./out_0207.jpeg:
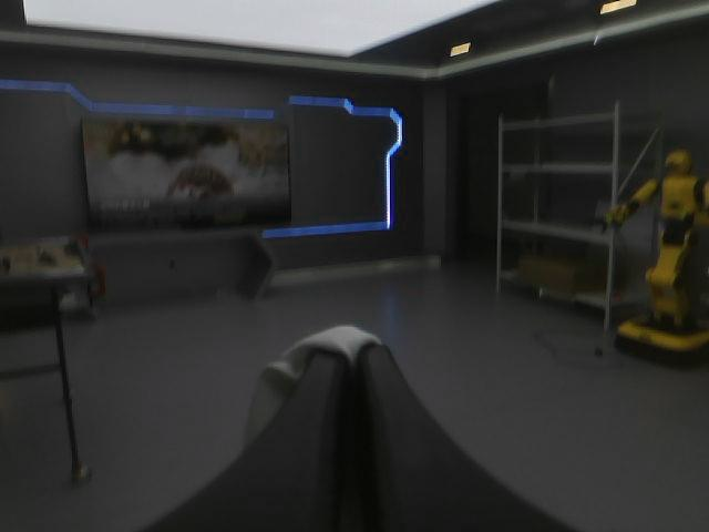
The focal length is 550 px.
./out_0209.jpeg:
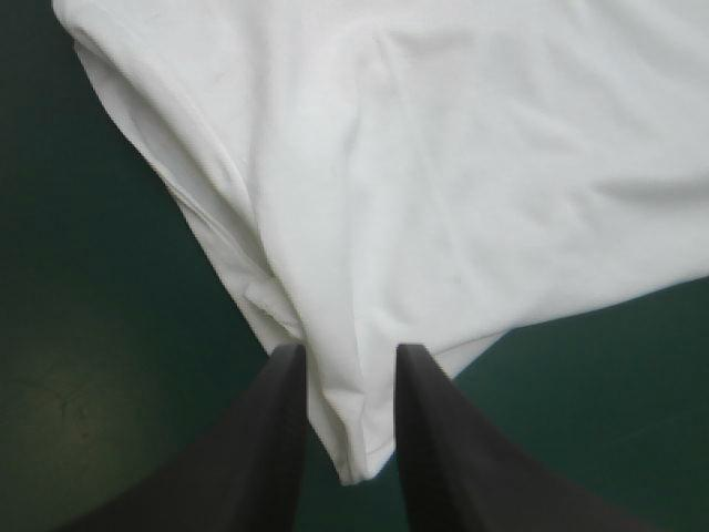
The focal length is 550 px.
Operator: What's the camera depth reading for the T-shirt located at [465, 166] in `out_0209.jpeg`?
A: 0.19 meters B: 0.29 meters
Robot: B: 0.29 meters
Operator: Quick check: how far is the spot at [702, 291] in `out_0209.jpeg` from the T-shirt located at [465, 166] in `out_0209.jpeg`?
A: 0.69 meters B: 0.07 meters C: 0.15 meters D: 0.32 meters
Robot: C: 0.15 meters
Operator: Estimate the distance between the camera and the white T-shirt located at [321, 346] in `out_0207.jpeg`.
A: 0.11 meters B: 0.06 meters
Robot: A: 0.11 meters
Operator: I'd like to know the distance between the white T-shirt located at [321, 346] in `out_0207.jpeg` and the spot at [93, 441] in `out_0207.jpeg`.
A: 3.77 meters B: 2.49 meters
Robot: B: 2.49 meters
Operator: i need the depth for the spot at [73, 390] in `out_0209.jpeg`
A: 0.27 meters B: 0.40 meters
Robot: A: 0.27 meters
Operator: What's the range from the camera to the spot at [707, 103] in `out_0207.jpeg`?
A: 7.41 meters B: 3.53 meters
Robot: B: 3.53 meters
